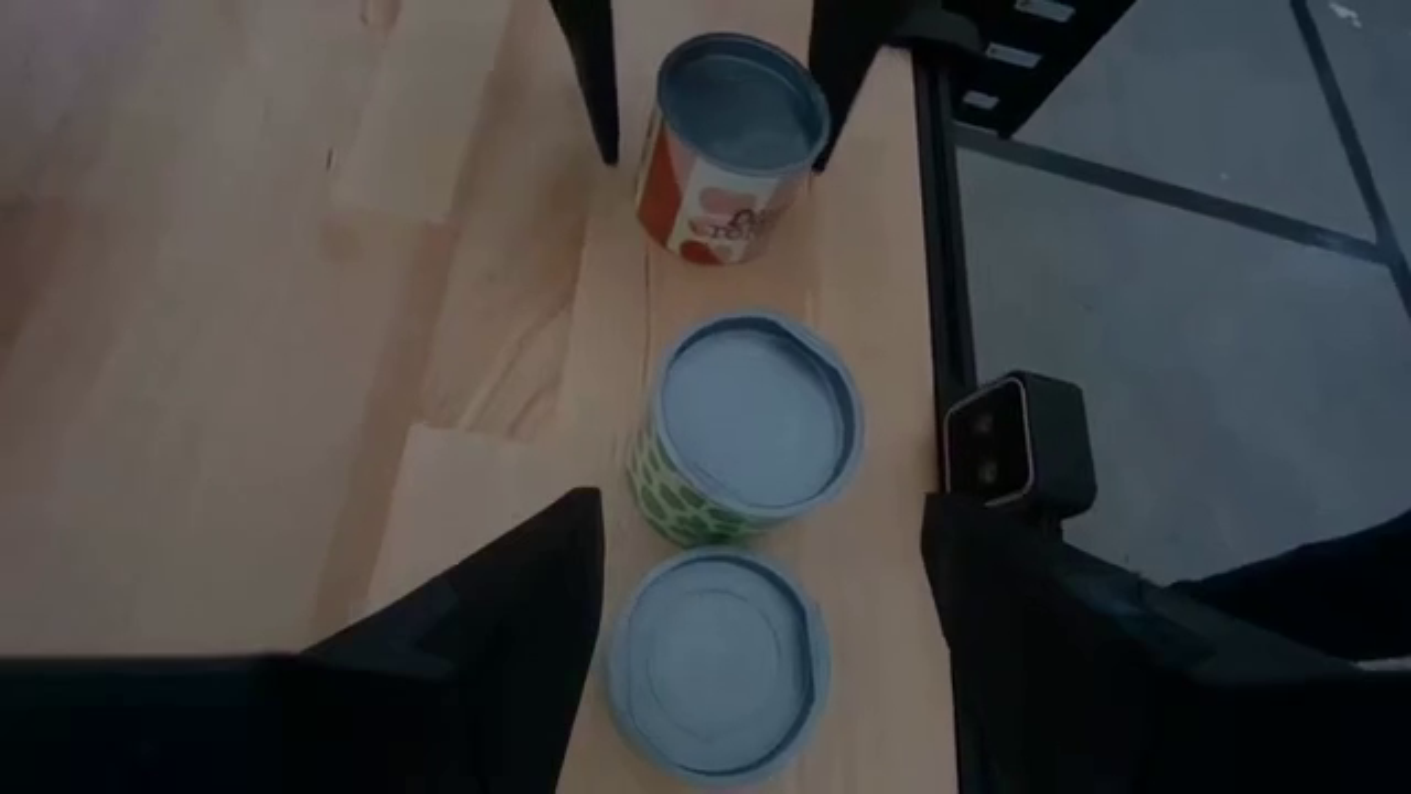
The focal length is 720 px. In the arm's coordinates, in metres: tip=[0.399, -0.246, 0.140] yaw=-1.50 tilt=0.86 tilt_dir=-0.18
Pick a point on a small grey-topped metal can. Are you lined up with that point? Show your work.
Small grey-topped metal can: pixel (746, 453)
Spot straight below the gripper: (640, 637)
Error right in the picture ≈ 0.023 m
Error up in the picture ≈ 0.048 m
Picture right, in the arm's axes = (cos(yaw), sin(yaw)) = (cos(-1.50), sin(-1.50)) = (0.071, -0.997)
Picture up, in the arm's axes = (-sin(yaw), cos(yaw)) = (0.997, 0.071)
Move = error right × picture right + error up × picture up = 0.023 × (0.071, -0.997) + 0.048 × (0.997, 0.071) = (0.049, -0.020) m
New position = tip + move = (0.399, -0.246) + (0.049, -0.020) = (0.448, -0.266) m
Distance to move = √(0.049² + (-0.020)²) = 0.053 m
Lined up (within 0.02 m)? 0.053 ≥ 0.02, so no
